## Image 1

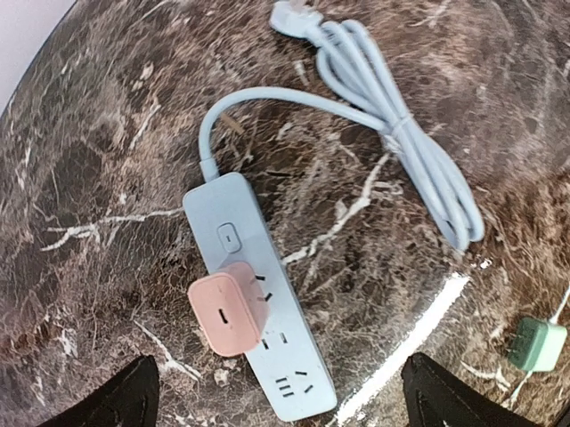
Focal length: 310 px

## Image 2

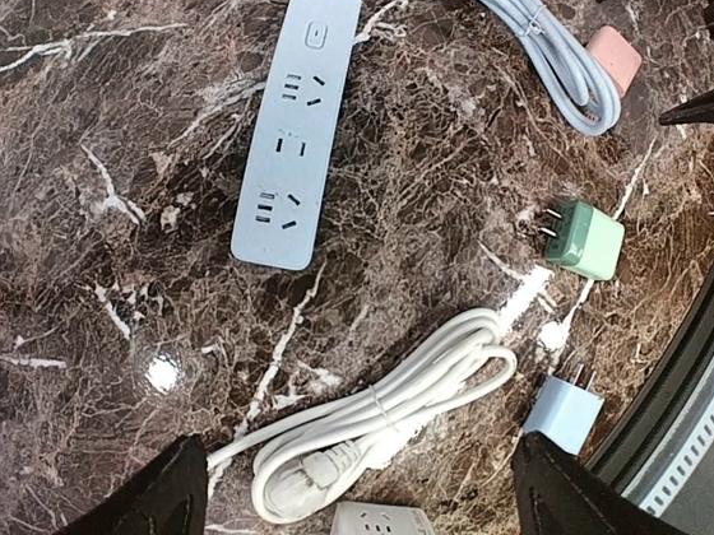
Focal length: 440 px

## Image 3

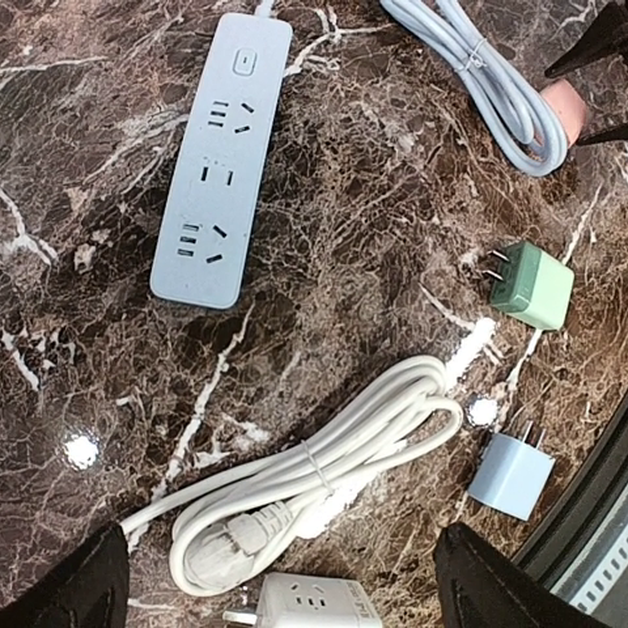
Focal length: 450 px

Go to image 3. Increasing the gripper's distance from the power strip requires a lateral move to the right.
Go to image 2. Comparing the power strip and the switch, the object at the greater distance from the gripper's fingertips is the switch.
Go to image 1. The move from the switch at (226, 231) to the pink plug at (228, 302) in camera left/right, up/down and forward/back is 0.007 m to the right, 0.032 m down and 0.042 m back.
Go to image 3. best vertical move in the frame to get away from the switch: down
